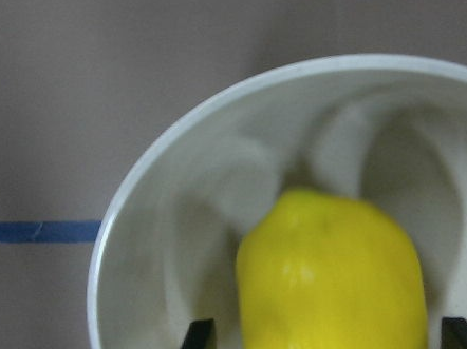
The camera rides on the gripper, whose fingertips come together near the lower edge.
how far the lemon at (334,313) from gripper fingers Approx. 2.8 cm
